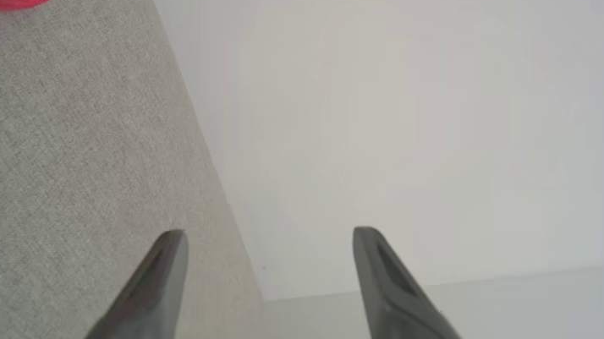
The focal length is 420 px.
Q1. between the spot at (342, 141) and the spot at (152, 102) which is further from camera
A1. the spot at (342, 141)

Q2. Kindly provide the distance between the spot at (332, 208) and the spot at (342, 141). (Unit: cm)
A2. 13.6 cm

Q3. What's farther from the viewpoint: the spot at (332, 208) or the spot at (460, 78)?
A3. the spot at (332, 208)

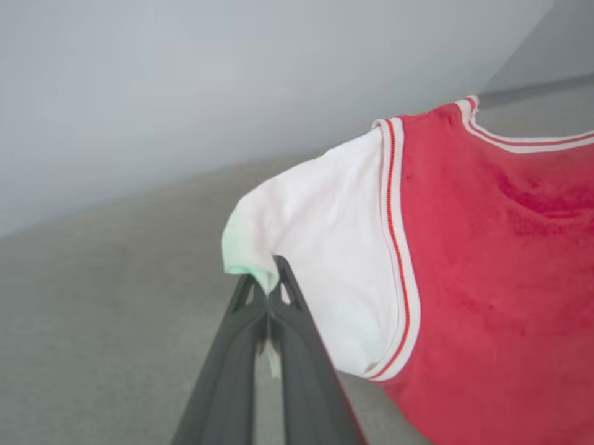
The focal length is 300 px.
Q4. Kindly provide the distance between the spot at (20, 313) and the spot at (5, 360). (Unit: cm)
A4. 4.1 cm

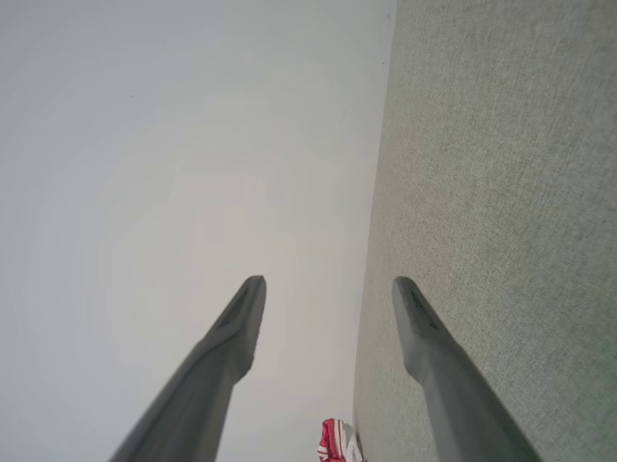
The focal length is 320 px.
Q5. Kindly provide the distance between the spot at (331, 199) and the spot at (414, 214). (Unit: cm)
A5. 37.2 cm

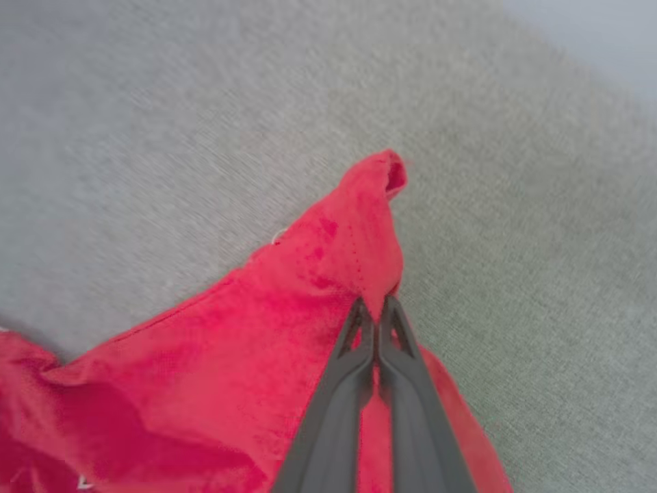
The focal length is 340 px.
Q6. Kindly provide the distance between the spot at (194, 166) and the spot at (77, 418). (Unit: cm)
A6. 14.4 cm

